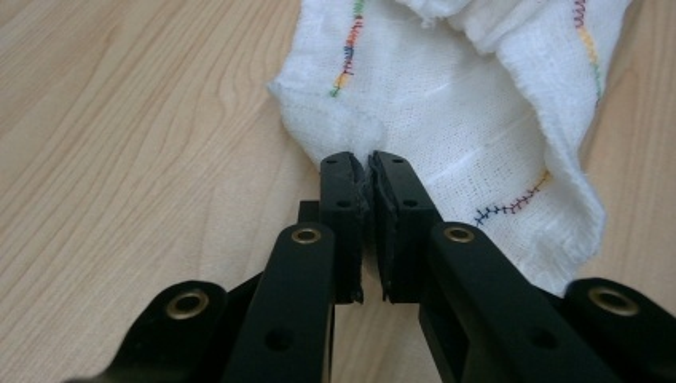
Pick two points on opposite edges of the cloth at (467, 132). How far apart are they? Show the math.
Actual size ≈ 10.0 cm
Edges: (283, 113), (579, 145)
Apparent size = √((579 − 283)² + (145 − 113)²) = 298 px
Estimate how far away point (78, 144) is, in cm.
14.8
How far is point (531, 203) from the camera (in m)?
0.104
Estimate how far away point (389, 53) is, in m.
0.153
